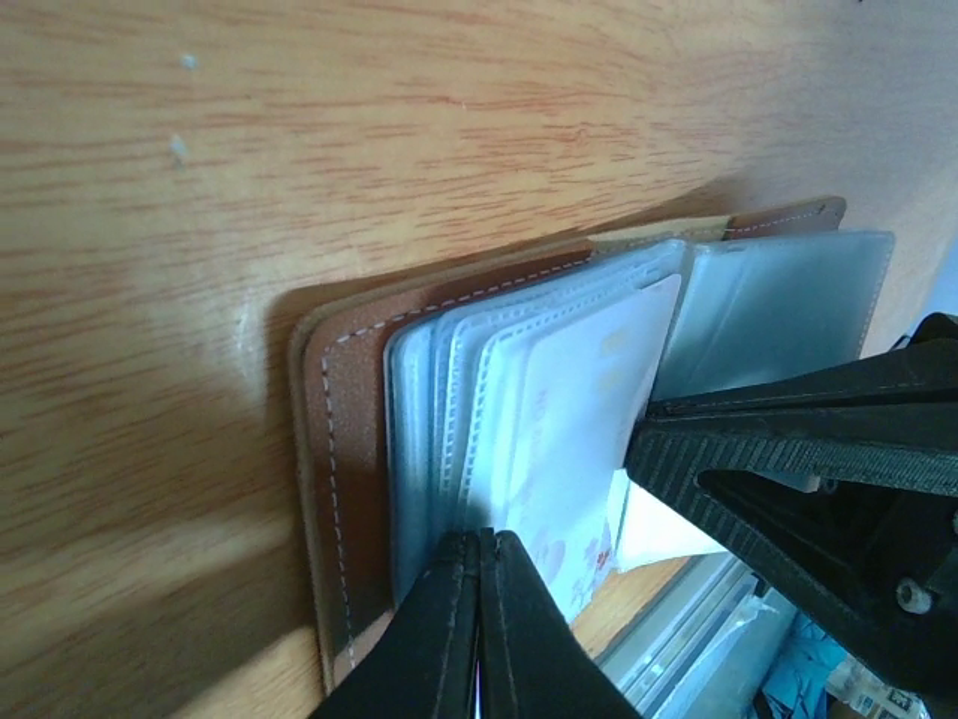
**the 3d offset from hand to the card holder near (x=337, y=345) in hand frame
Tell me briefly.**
The move is 0.7 inches to the left, 1.7 inches up and 0.3 inches back.

